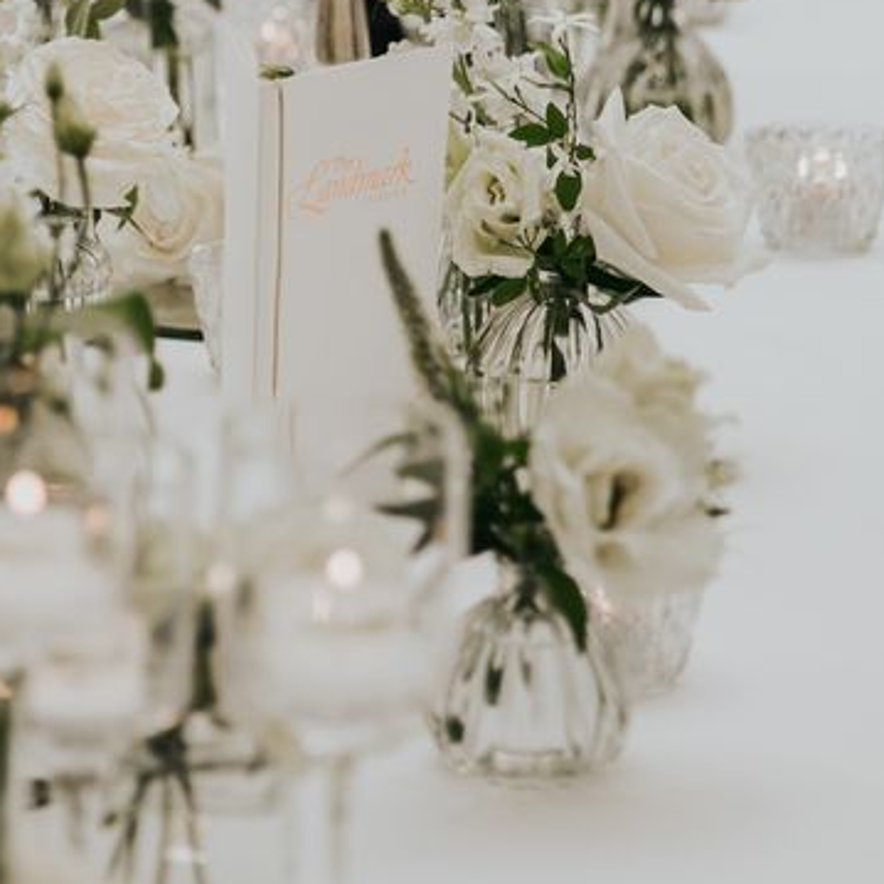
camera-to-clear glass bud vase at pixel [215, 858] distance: 1.70 m
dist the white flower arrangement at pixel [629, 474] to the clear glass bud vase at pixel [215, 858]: 0.25 m
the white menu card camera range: 2.08 m
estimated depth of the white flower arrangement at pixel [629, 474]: 1.83 m
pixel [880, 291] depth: 2.49 m
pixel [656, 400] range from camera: 1.84 m
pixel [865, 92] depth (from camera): 2.89 m
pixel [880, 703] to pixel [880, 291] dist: 0.55 m
